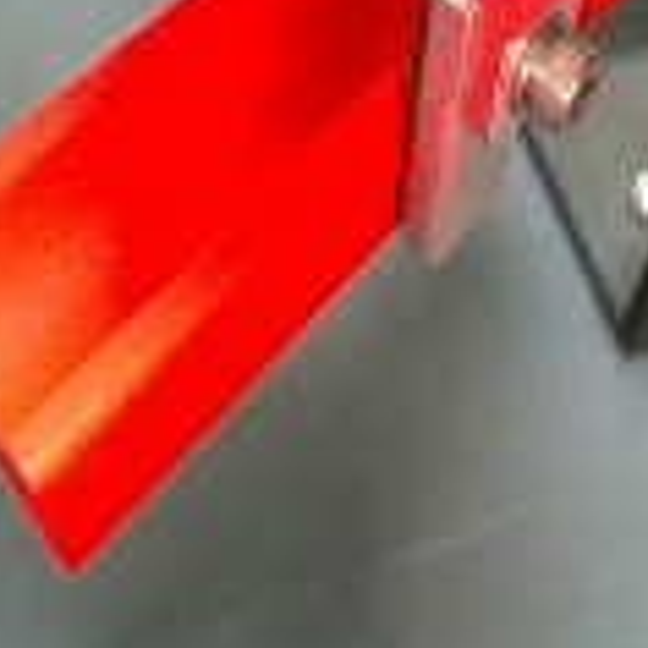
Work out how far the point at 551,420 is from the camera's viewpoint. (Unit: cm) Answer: 23.3 centimeters
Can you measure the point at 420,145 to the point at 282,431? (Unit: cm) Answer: 9.7 centimeters
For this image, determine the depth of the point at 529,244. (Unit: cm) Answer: 25.9 centimeters
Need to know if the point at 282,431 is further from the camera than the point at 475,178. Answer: Yes
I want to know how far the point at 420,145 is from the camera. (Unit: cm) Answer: 14.5 centimeters
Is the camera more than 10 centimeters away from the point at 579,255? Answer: Yes
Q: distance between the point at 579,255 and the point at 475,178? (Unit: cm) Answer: 11.5 centimeters
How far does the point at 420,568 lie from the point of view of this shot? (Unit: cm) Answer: 21.3 centimeters
